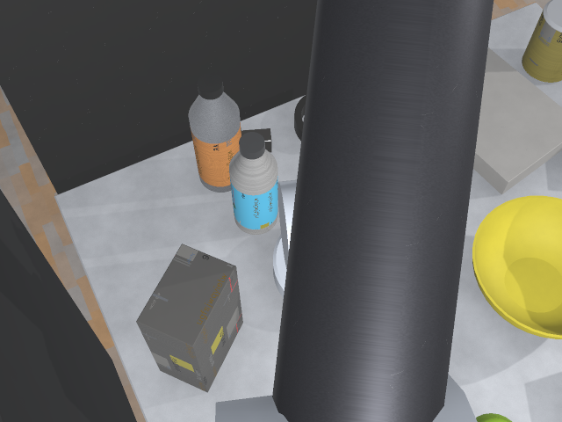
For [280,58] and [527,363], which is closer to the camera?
[527,363]

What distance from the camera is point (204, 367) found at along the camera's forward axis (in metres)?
0.753

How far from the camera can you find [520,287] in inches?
34.78

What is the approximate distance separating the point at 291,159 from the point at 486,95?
300mm

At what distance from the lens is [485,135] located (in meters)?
0.968

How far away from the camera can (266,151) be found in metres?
0.820

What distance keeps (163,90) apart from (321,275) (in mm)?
959

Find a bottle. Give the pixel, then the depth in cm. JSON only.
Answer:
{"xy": [254, 185], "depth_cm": 82.3}

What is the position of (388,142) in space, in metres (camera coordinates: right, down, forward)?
(0.045, -0.029, 0.292)

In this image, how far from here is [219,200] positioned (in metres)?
0.952

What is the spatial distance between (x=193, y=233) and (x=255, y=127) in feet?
0.633

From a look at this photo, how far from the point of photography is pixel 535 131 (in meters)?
0.972

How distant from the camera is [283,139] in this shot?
3.298 feet

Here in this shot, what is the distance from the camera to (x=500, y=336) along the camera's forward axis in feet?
2.805

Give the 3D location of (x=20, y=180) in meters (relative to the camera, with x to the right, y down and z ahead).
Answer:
(-0.660, -0.077, 1.752)

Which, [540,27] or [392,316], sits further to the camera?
[540,27]

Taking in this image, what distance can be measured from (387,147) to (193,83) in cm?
97.7

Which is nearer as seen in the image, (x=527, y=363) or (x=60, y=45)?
(x=527, y=363)
